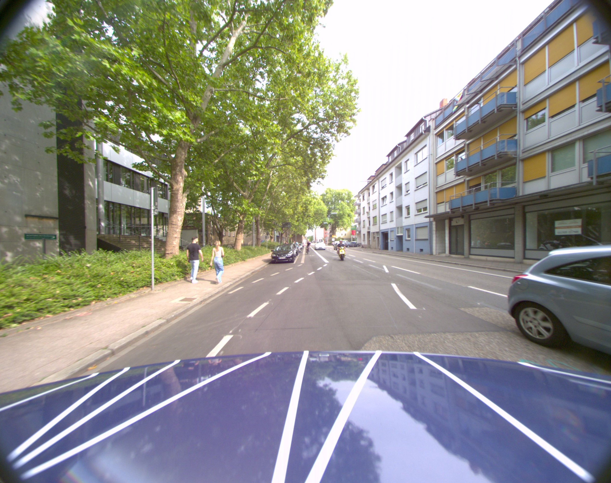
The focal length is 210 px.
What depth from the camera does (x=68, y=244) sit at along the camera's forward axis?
460 inches

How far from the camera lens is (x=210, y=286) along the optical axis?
325 inches

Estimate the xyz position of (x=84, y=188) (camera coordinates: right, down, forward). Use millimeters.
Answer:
(-13039, -3269, 12569)

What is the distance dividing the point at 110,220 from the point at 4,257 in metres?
12.0

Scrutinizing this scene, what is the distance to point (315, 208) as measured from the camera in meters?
50.8

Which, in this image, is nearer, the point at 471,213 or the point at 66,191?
the point at 66,191

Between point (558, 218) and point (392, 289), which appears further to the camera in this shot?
point (558, 218)

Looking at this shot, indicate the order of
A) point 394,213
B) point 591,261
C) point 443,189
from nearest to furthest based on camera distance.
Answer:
point 591,261, point 443,189, point 394,213

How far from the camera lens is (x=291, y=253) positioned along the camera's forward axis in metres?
16.8

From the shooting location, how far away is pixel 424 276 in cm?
974

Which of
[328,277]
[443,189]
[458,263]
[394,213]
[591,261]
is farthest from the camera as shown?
[394,213]

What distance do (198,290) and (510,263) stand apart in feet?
27.5

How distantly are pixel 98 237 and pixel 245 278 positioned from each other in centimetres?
1179

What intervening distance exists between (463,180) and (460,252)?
5688 mm

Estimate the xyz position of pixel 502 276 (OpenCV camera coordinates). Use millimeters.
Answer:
(3311, 553, 3632)

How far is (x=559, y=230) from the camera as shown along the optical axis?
10.7 metres

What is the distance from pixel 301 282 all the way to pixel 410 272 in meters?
5.99

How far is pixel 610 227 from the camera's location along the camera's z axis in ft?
28.6

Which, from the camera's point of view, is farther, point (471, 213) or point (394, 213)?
point (394, 213)

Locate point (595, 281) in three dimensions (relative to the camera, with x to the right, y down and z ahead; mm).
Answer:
(3563, 457, 2651)

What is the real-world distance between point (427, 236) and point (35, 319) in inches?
996

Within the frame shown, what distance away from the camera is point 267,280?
9726mm

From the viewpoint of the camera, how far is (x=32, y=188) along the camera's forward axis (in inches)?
400
